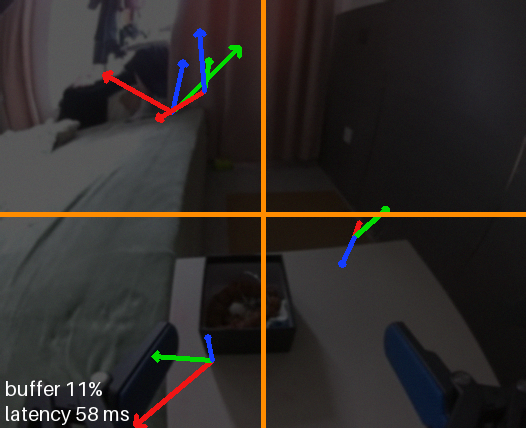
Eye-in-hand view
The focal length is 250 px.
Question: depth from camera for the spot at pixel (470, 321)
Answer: The depth is 53.8cm.

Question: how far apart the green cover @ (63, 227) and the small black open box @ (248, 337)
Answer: I'd say 51.8cm.

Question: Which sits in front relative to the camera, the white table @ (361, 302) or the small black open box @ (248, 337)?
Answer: The nearer one is the small black open box.

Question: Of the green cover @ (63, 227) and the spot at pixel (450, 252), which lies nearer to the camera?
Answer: That's the green cover @ (63, 227).

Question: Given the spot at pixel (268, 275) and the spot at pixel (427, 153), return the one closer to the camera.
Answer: The spot at pixel (268, 275) is closer to the camera.

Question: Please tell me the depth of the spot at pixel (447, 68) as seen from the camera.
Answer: 58.8cm.

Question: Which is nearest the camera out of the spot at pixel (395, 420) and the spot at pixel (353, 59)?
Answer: The spot at pixel (395, 420), it seems.

